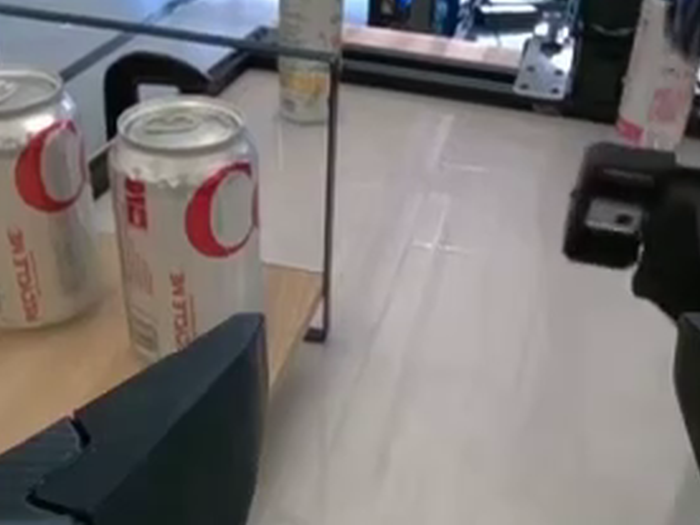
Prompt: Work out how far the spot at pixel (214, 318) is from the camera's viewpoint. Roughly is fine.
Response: 38cm.

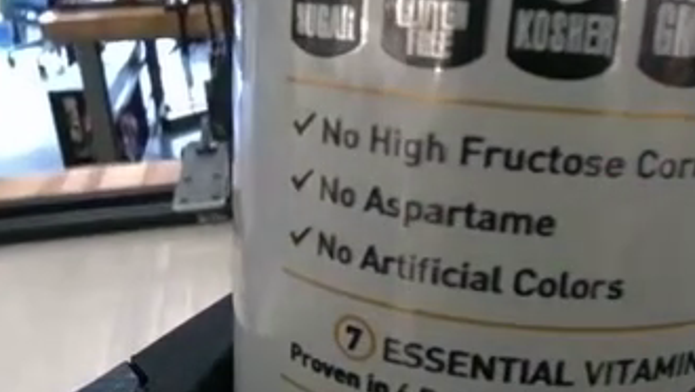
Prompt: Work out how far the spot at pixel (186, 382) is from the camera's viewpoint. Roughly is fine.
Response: 7cm.

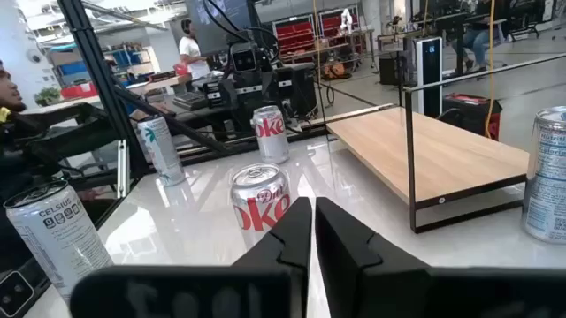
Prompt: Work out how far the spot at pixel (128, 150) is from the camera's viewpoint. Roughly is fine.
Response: 71cm.

